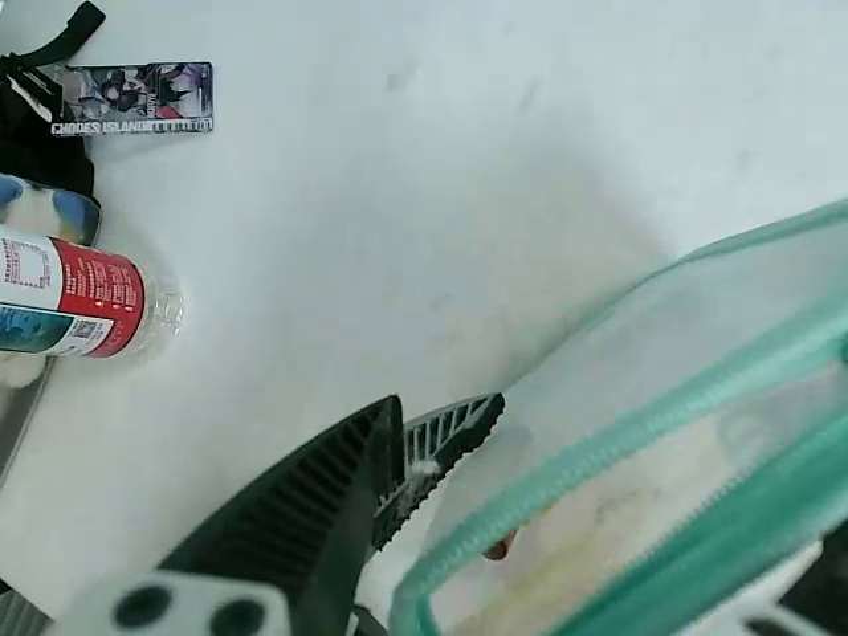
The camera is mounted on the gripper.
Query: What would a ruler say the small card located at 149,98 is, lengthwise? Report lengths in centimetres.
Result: About 9.2 centimetres.
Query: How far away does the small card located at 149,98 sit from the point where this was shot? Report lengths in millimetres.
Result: I'd say 390 millimetres.
